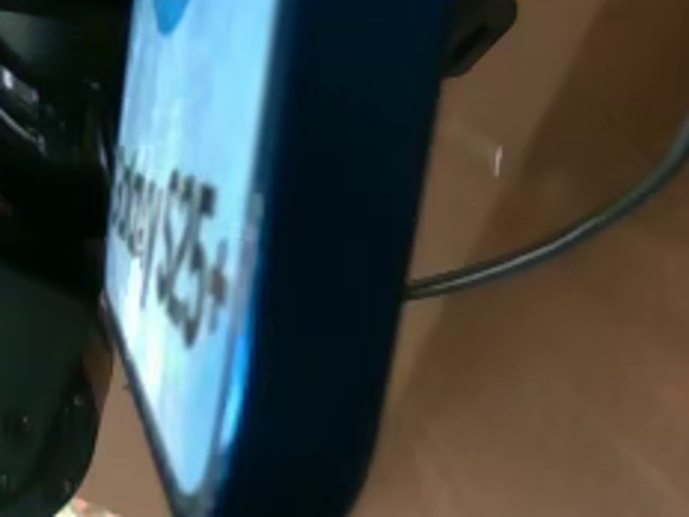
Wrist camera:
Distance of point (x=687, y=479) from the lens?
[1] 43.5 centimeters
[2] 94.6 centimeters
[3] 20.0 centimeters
[1]

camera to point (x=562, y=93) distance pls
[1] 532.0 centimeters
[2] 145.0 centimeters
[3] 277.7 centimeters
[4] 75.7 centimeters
[4]

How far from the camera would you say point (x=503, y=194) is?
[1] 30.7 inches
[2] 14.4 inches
[1]

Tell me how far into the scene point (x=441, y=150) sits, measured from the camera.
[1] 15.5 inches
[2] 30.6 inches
[2]

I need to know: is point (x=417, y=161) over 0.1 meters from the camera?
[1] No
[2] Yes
[1]

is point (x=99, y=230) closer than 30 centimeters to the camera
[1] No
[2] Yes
[2]

